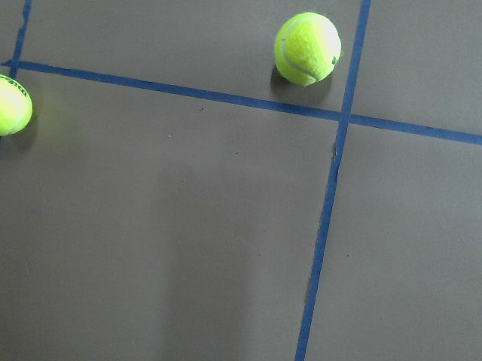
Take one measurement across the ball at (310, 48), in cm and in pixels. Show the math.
Physical span ≈ 6.4 cm
Edges: (274, 48), (340, 48)
Span in pixels = 340 - 274 = 66 px
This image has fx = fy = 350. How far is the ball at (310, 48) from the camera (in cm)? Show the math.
Distance from the camera = focal length * physical span / span in pixels = 350 * 6.4 / 66 = 33.9 cm
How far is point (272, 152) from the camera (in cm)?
38.9
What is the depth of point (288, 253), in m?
0.38
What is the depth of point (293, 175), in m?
0.39
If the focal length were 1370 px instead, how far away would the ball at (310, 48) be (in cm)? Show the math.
Distance from the camera = focal length * physical span / span in pixels = 1370 * 6.4 / 66 = 132.8 cm
